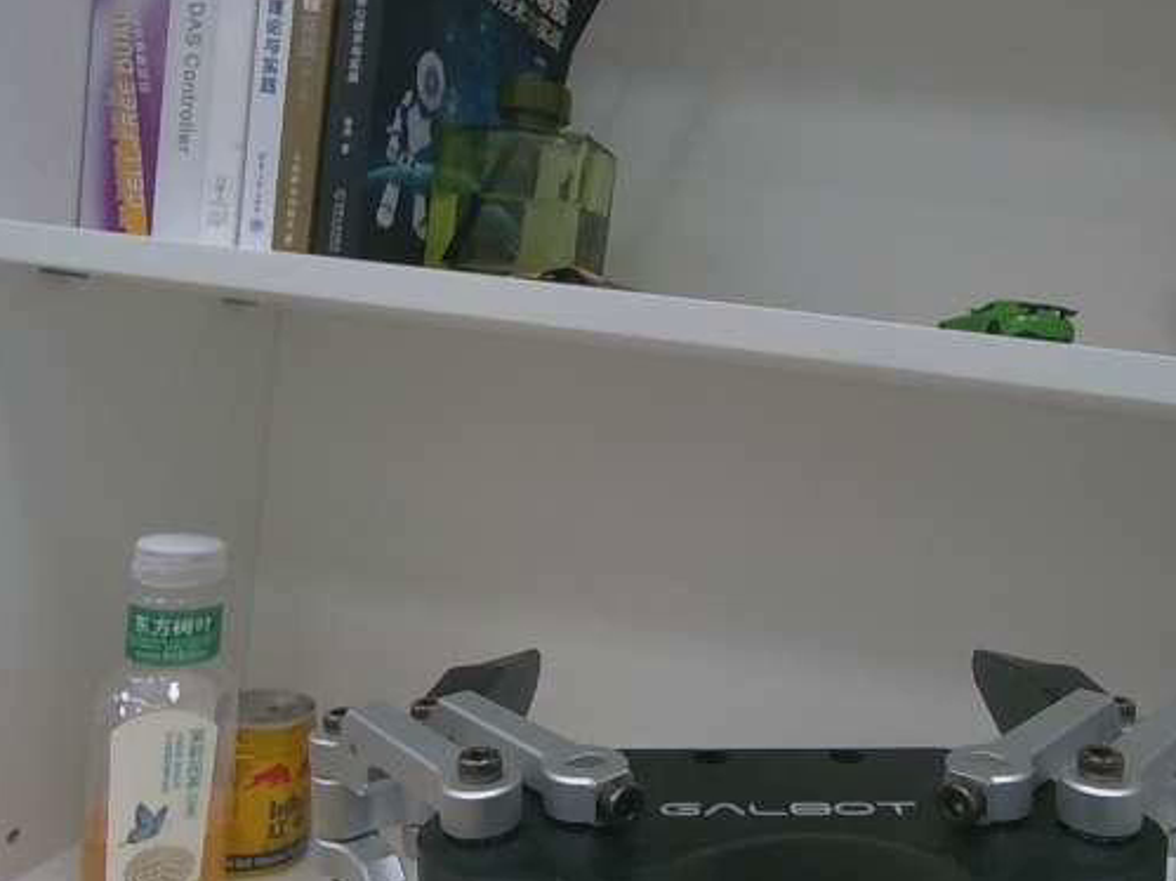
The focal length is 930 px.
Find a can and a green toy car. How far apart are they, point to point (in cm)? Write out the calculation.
Can: pixel (267, 778), depth ≈ 52.4 cm
Green toy car: pixel (1012, 316), depth ≈ 42.0 cm
Difference across the image ≈ 46.2 cm
Depth difference = 52.4 − 42.0 = 10.4 cm
Total distance = √(difference across the image² + depth difference²) = √(46.2² + 10.4²) = 47.4 cm
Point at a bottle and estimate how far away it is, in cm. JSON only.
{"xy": [154, 762], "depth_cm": 43.1}
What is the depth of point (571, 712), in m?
0.638
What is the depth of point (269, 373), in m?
0.653
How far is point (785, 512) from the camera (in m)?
0.611
